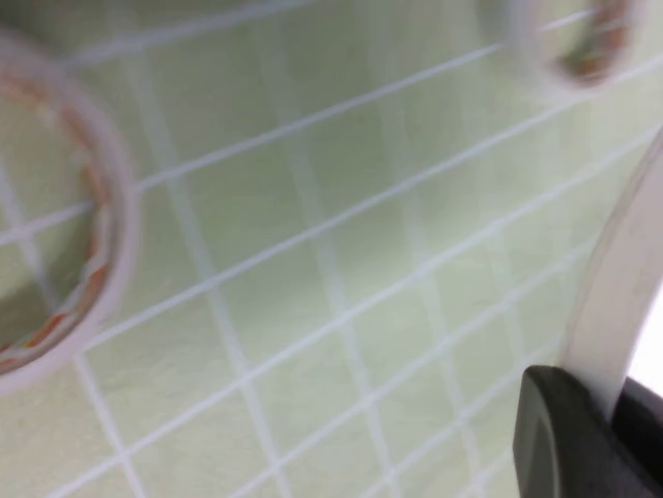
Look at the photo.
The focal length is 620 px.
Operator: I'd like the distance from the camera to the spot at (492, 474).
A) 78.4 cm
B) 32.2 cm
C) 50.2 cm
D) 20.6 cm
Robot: B
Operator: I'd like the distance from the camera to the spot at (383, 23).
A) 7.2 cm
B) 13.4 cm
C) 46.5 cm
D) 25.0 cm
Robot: D
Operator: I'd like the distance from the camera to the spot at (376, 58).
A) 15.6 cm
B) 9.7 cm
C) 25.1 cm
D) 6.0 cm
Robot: C
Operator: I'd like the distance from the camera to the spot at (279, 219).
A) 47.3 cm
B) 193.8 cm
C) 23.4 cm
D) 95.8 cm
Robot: C
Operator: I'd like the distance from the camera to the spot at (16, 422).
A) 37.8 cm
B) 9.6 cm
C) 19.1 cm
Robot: C
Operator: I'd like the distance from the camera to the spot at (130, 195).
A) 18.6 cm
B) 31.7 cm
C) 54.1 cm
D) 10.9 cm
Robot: A
